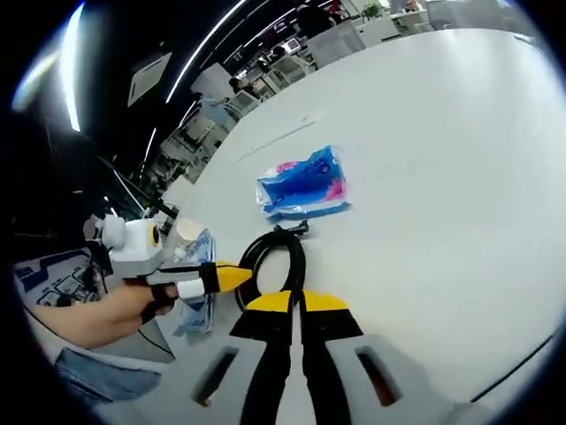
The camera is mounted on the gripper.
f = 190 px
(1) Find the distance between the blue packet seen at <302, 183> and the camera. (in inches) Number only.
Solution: 9.7
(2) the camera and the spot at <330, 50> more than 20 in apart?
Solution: yes
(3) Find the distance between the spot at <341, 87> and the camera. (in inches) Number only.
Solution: 16.5
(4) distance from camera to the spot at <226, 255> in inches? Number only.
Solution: 12.0
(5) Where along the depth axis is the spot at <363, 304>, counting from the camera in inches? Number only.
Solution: 5.3
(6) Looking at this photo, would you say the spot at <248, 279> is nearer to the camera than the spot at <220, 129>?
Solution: yes
